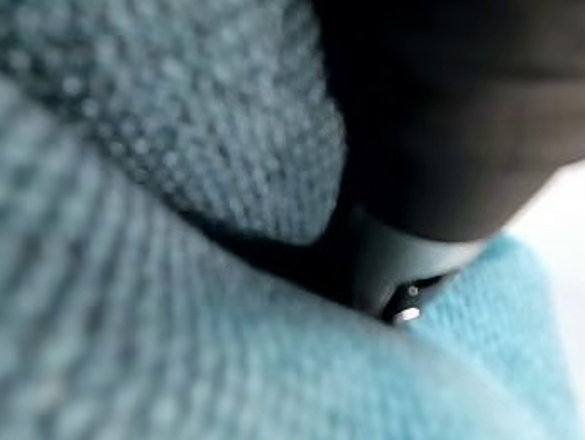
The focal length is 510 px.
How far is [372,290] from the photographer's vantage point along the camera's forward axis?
9.3 centimetres

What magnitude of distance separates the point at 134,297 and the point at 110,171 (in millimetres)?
16

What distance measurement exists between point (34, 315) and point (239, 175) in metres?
0.031

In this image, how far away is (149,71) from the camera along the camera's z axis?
2.39 inches

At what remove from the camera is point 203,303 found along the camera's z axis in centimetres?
6.8

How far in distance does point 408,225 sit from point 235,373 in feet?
0.112

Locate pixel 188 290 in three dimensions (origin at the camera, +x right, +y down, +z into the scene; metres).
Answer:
(-0.014, 0.009, 0.067)

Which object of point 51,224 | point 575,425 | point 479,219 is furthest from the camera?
point 575,425

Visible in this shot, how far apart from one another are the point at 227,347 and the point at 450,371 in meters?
0.046

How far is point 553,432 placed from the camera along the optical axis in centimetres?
10.9

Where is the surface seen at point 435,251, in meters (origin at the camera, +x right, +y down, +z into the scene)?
(0.023, 0.005, 0.085)

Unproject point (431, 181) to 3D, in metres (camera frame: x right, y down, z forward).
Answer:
(0.019, -0.006, 0.073)

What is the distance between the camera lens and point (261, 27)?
0.063 meters

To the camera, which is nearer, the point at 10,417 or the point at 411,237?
the point at 10,417

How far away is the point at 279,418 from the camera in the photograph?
0.224 feet

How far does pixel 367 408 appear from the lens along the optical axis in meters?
0.078

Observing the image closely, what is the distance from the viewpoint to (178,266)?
6.7 centimetres

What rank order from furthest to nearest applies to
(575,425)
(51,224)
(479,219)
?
(575,425) → (479,219) → (51,224)

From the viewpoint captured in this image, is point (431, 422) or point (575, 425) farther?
point (575, 425)

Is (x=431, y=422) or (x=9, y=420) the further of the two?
(x=431, y=422)

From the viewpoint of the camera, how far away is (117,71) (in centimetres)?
6.0

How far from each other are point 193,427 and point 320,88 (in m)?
0.046

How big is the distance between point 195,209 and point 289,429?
0.104 feet
